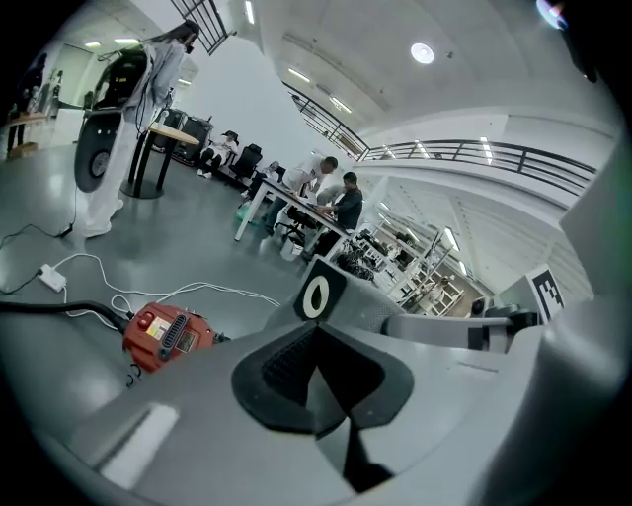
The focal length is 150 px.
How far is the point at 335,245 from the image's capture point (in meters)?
1.873

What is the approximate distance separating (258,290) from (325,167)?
1.718 metres

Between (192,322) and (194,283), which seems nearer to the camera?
(192,322)

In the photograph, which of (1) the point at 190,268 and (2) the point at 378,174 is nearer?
(1) the point at 190,268

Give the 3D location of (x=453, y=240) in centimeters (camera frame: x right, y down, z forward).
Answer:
(362.9, -27.9, 308.8)

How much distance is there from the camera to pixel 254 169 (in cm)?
323.0

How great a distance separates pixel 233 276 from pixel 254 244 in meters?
0.687

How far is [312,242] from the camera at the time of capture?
2.565 meters

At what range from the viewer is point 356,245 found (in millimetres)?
3608

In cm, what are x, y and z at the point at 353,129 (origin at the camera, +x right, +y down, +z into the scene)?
(141.6, -460.2, 464.3)

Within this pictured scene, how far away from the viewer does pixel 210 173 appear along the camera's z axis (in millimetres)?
2560

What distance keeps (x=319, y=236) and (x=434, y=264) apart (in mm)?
2036

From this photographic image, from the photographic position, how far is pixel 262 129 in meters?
3.002

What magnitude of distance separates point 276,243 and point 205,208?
3.619 feet

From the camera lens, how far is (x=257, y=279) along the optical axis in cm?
130.6

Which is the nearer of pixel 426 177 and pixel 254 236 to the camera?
pixel 254 236

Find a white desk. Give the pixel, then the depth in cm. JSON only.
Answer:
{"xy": [251, 210], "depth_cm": 144.9}

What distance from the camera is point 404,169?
9.416ft
